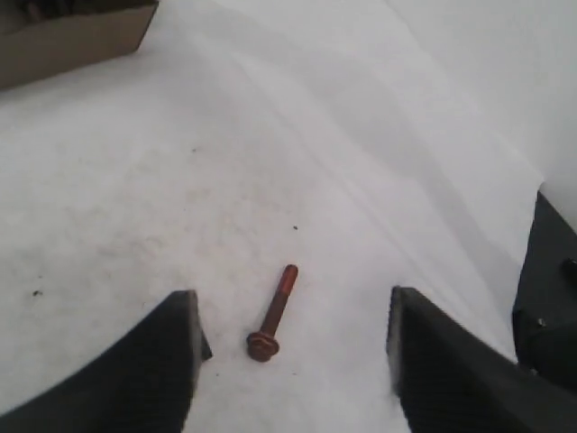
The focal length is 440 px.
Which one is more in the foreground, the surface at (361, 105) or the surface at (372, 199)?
The surface at (372, 199) is closer.

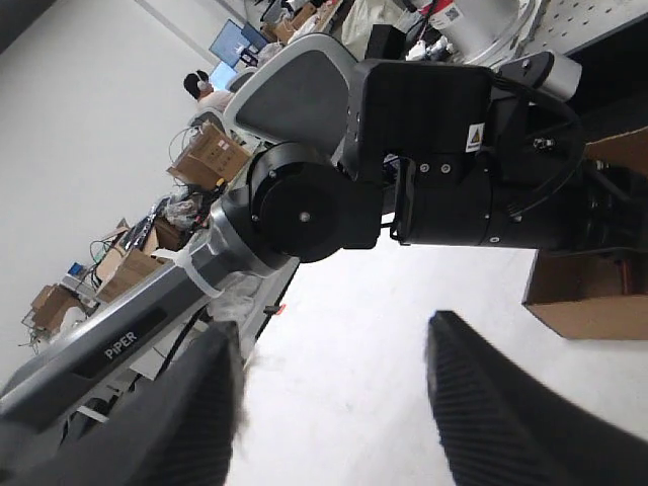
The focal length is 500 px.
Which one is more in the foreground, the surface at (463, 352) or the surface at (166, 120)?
The surface at (463, 352) is closer.

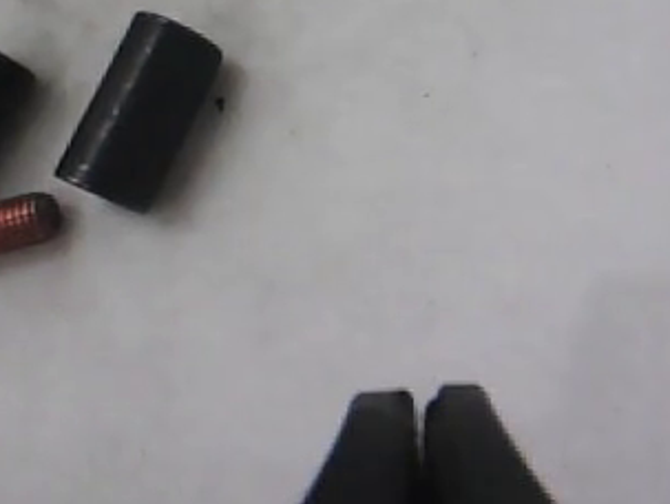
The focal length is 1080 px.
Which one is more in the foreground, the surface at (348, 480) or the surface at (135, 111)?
The surface at (348, 480) is closer.

